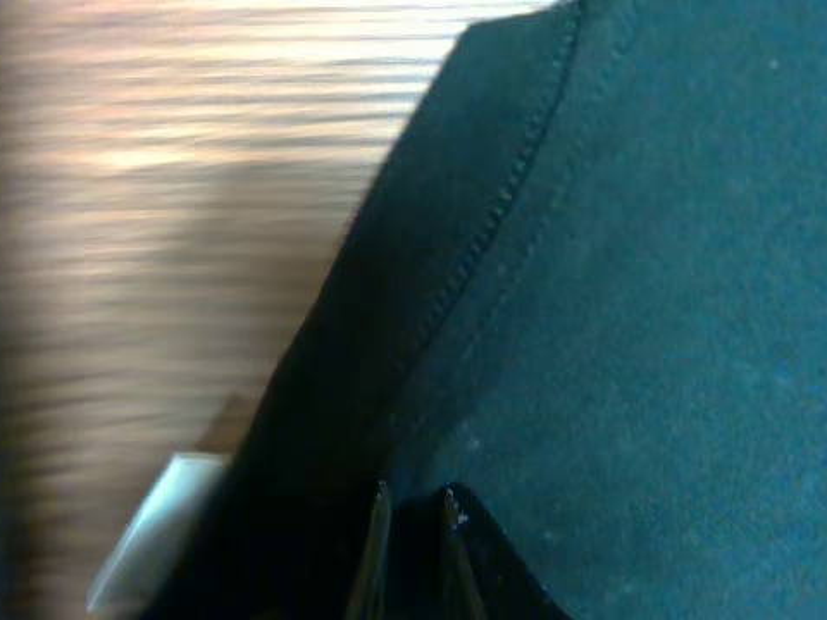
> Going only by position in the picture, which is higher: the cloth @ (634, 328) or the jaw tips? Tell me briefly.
The cloth @ (634, 328) is higher in the picture.
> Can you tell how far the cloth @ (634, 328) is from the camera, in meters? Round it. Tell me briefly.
The cloth @ (634, 328) sits about 0.10 meters away.
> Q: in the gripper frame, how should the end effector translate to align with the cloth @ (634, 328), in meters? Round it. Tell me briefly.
Roughly 0.04 meters to the right and 0.03 meters up.
